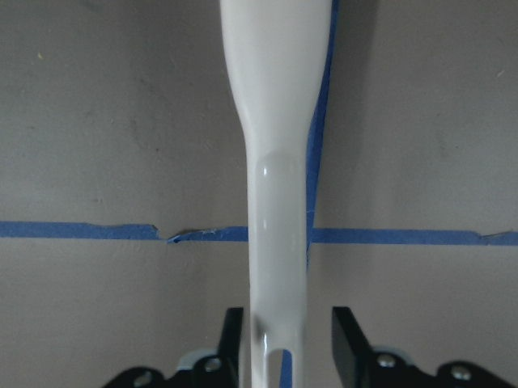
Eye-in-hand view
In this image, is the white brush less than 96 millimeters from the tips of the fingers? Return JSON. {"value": false}
